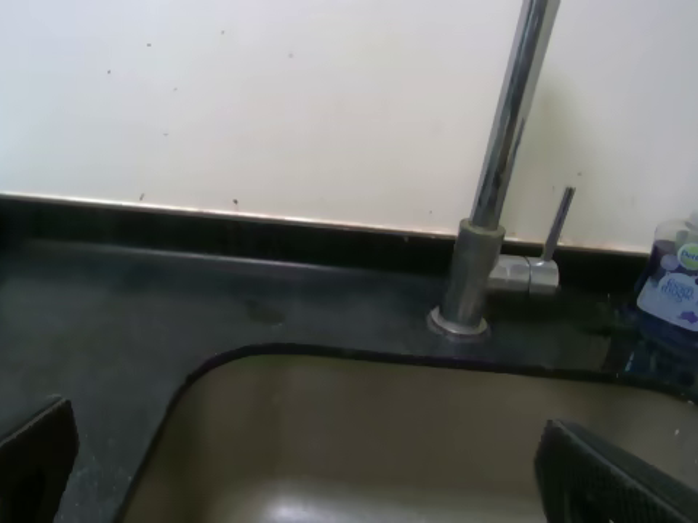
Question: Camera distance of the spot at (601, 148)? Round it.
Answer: 0.48 meters

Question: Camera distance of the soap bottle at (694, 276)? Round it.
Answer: 0.44 meters

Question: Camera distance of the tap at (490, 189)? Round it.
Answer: 0.38 meters

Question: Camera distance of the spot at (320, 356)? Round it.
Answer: 0.38 meters

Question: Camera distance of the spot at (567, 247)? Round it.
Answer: 0.52 meters

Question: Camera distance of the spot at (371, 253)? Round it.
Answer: 0.50 meters

